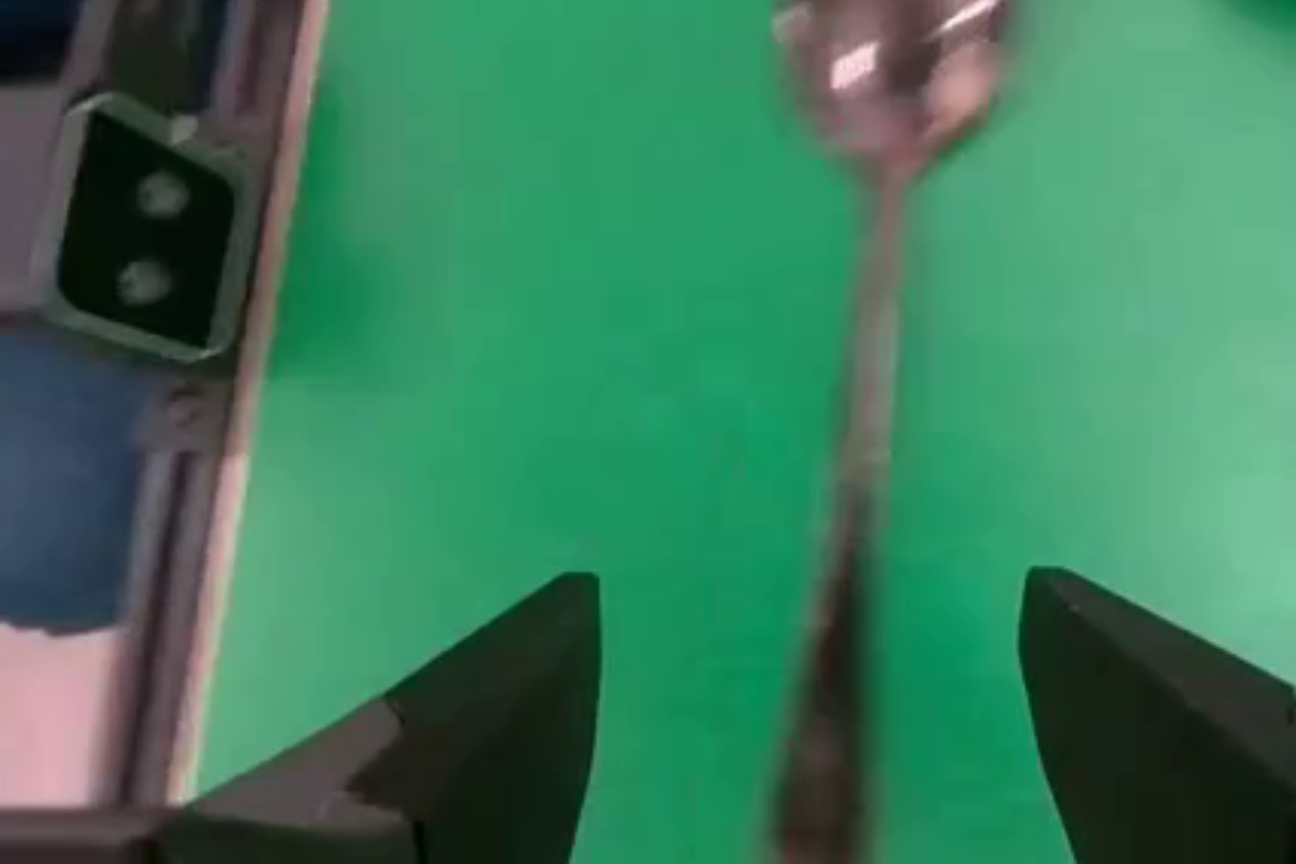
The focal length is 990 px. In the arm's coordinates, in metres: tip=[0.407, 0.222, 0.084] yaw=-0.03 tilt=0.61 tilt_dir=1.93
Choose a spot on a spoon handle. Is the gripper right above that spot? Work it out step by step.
Spoon handle: at (822, 783)
Going straight down, the gripper lands at: (871, 630)
Offset right in the image: about -0.010 m
Offset up in the image: about -0.027 m
Image right, in the arm's axes = (cos(yaw), sin(yaw)) = (cos(-0.03), sin(-0.03)) = (1.000, -0.030)
Image up, in the arm's axes = (-sin(yaw), cos(yaw)) = (0.030, 1.000)
Move = offset right * image right + offset up * image up = -0.010 * (1.000, -0.030) + (-0.027) * (0.030, 1.000) = (-0.011, -0.027) m
Goal = tip + move = (0.407, 0.222) + (-0.011, -0.027) = (0.396, 0.195) m
Distance to move = sqrt((-0.011)^2 + (-0.027)^2) = 0.029 m
Lined up (within 0.02 m)? 0.029 >= 0.02, so no
